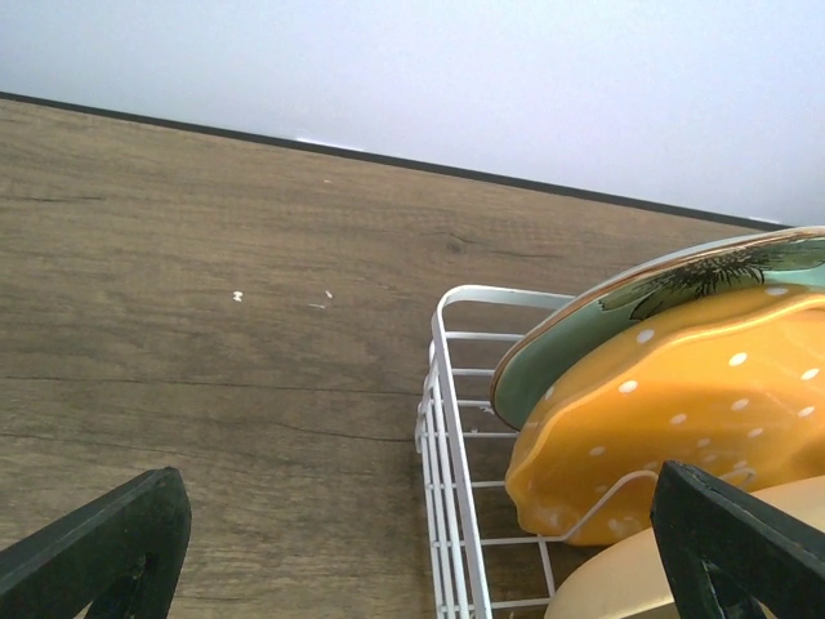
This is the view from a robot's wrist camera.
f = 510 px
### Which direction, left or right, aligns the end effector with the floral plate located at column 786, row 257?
right

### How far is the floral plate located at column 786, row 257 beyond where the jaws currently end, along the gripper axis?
4.4 inches

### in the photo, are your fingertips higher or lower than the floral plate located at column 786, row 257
lower

